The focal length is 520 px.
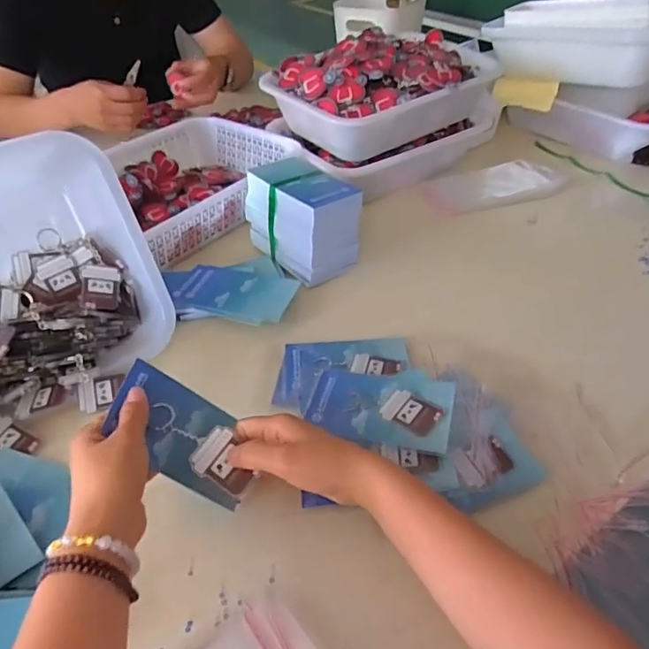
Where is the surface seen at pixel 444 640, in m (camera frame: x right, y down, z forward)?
(0.082, 0.217, 0.354)

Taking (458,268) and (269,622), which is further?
(458,268)

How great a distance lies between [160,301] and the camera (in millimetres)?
581

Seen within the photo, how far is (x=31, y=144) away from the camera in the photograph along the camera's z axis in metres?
0.51

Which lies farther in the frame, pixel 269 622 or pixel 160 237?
pixel 160 237

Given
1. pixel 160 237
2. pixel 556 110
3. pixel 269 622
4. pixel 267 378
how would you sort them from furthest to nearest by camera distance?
pixel 556 110, pixel 160 237, pixel 267 378, pixel 269 622

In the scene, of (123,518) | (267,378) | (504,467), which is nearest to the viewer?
(123,518)

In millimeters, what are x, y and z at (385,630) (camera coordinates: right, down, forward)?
(43, 217, 367)

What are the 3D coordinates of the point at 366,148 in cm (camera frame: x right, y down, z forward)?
(6.2, -26.0, 76.3)

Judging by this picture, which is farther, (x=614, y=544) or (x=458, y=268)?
(x=458, y=268)

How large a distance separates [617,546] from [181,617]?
0.34 meters

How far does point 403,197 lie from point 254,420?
0.48m

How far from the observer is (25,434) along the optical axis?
0.50 metres

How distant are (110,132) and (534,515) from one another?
1.00m

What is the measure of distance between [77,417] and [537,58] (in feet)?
3.13

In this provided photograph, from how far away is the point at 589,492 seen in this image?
0.44 m

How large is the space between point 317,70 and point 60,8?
763mm

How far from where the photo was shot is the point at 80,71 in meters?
1.22

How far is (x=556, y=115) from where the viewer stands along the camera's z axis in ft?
3.08

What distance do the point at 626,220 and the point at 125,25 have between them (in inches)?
45.01

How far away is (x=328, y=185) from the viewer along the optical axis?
25.50 inches

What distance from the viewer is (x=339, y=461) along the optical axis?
0.38 m

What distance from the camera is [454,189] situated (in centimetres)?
80.4
